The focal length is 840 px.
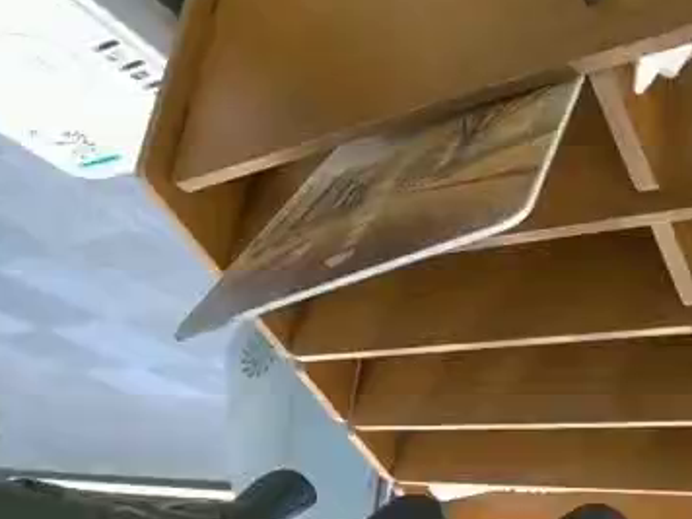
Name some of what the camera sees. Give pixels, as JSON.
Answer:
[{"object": "card", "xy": [393, 197]}]

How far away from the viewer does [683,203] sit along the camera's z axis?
0.427 feet

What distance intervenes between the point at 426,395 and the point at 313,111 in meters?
0.091

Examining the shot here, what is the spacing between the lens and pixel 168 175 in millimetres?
186

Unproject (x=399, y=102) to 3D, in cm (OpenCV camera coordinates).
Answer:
(0.9, -2.6, 14.4)

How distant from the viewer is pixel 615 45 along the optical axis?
118 millimetres

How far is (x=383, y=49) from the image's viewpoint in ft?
0.503

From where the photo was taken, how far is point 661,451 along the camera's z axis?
0.201 m

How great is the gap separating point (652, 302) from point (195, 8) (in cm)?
12.1

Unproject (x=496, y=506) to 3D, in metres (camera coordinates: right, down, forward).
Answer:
(0.046, 0.075, 0.249)

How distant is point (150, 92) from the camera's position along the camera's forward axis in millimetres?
228

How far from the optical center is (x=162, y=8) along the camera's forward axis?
0.207 metres

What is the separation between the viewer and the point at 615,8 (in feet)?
0.398
